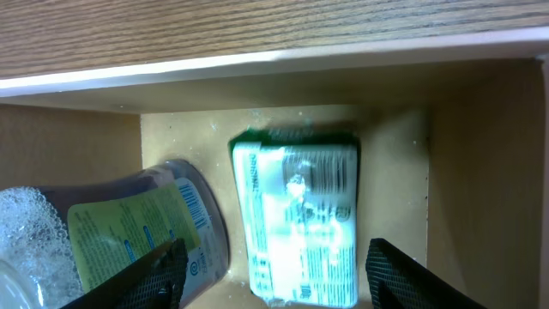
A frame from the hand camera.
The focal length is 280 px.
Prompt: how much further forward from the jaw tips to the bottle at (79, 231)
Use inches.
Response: 0.5 in

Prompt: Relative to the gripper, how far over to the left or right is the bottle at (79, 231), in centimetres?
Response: left: 7.4 cm

